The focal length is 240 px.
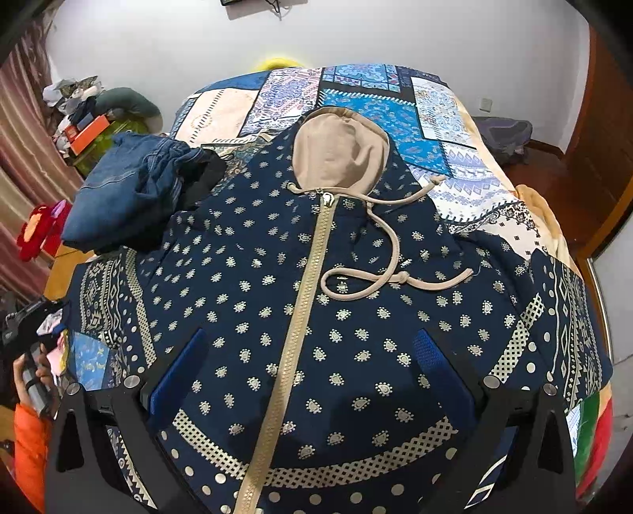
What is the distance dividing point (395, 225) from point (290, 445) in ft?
0.691

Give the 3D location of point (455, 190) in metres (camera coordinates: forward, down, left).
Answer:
(0.295, -0.106, -0.212)

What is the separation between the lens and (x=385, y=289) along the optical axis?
20.4cm

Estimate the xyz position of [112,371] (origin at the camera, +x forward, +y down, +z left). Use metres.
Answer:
(0.212, 0.135, 0.247)

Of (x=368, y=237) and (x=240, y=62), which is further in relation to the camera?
(x=240, y=62)

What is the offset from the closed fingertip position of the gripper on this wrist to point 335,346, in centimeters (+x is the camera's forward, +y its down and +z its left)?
(5.0, 2.7, -1.9)

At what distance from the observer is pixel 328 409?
0.473 ft

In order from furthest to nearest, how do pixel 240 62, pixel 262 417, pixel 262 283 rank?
pixel 240 62 > pixel 262 283 > pixel 262 417

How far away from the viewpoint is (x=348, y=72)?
460 millimetres

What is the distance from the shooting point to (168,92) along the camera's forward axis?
1.056 m

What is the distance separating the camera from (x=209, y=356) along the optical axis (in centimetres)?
19.0

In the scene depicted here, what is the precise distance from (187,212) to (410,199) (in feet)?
0.828

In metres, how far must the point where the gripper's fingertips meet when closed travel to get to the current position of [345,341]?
0.063

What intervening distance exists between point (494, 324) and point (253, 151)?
15.26 inches

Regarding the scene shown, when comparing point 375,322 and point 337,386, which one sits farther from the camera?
point 375,322

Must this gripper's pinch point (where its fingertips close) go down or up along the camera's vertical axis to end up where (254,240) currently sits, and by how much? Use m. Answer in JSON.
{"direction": "up", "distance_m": 0.061}

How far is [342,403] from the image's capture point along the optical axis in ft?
0.477

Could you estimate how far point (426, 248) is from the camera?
21.1 centimetres

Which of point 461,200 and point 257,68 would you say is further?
point 257,68

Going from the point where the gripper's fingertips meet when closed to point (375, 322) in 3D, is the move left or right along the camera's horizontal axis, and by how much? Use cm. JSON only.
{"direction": "right", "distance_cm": 5.2}

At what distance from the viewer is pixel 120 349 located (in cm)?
21.2

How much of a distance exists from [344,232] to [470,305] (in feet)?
0.437

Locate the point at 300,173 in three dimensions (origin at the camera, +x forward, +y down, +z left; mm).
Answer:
(271, -106, 10)

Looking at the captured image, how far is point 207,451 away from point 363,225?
0.243m

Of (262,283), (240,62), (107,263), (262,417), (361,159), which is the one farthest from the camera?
(240,62)

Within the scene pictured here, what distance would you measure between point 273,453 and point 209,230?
0.767 feet

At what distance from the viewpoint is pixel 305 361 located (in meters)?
0.176
